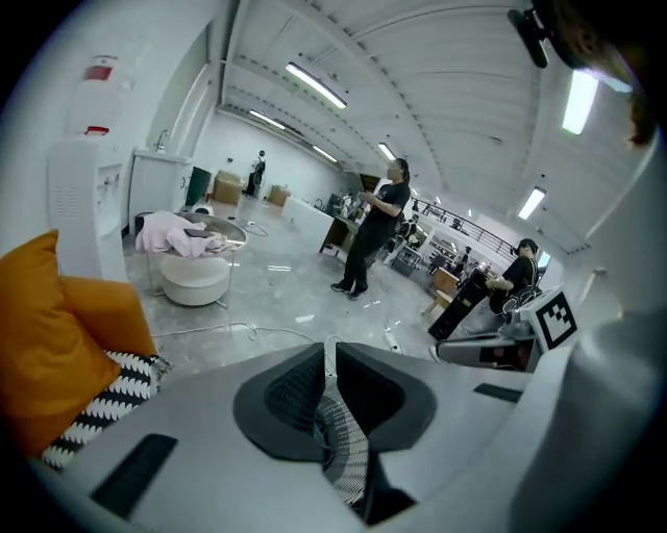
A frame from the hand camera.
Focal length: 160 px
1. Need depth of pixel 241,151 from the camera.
3.82 m
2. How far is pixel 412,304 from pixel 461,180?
3.11 m
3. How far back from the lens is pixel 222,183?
2.73 m
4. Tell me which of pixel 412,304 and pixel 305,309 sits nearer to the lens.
Pixel 305,309
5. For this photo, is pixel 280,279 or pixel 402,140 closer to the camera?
Pixel 280,279
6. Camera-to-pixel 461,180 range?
2.70 m
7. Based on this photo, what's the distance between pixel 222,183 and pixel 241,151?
2.15 m
